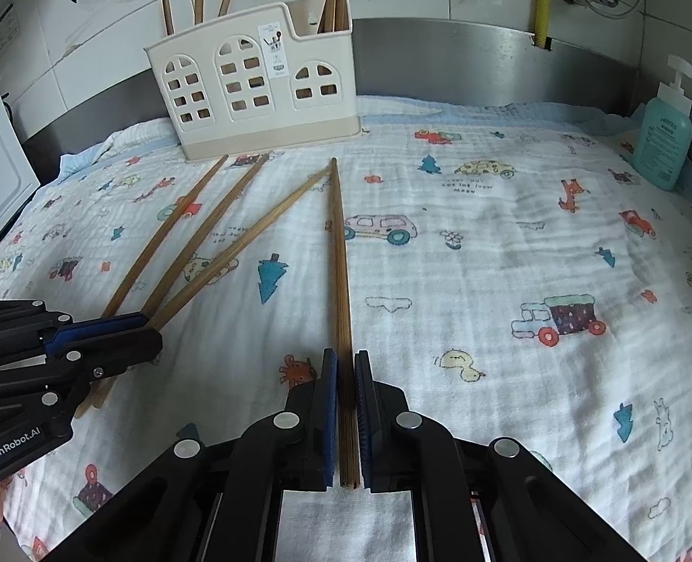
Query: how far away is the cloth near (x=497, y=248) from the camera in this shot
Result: Approximately 6.7in.
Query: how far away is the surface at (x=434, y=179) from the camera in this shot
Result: Approximately 8.7in.
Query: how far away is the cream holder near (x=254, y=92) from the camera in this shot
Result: Approximately 9.4in.
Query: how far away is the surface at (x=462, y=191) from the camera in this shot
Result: Approximately 8.2in.
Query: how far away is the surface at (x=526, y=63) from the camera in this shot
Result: Approximately 11.3in.
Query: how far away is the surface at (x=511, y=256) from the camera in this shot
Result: Approximately 6.5in.
